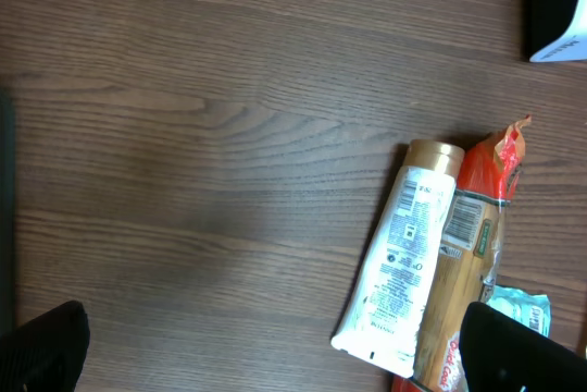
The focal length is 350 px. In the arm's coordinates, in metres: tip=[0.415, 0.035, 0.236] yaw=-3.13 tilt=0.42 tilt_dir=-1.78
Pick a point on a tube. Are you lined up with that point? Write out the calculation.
Tube: pixel (374, 335)
Going straight down, the gripper lands at: (243, 221)
Gap right in the picture ≈ 0.123 m
Gap up in the picture ≈ -0.105 m
Picture right, in the arm's axes = (cos(yaw), sin(yaw)) = (cos(-3.13), sin(-3.13)) = (-1.000, -0.012)
Picture up, in the arm's axes = (-sin(yaw), cos(yaw)) = (0.012, -1.000)
Move = gap right · picture right + gap up · picture up = 0.123 · (-1.000, -0.012) + (-0.105) · (0.012, -1.000) = (-0.124, 0.104) m
New position = tip + move = (0.415, 0.035) + (-0.124, 0.104) = (0.291, 0.139) m
Distance to move = √((-0.124)² + 0.104²) = 0.162 m
Lined up (within 0.02 m)? 0.162 ≥ 0.02, so no
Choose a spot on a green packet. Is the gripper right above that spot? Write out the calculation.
Green packet: pixel (524, 306)
Going straight down, the gripper lands at: (243, 221)
Gap right in the picture ≈ 0.280 m
Gap up in the picture ≈ -0.084 m
Picture right, in the arm's axes = (cos(yaw), sin(yaw)) = (cos(-3.13), sin(-3.13)) = (-1.000, -0.012)
Picture up, in the arm's axes = (-sin(yaw), cos(yaw)) = (0.012, -1.000)
Move = gap right · picture right + gap up · picture up = 0.280 · (-1.000, -0.012) + (-0.084) · (0.012, -1.000) = (-0.281, 0.081) m
New position = tip + move = (0.415, 0.035) + (-0.281, 0.081) = (0.134, 0.116) m
Distance to move = √((-0.281)² + 0.081²) = 0.292 m
Lined up (within 0.02 m)? 0.292 ≥ 0.02, so no
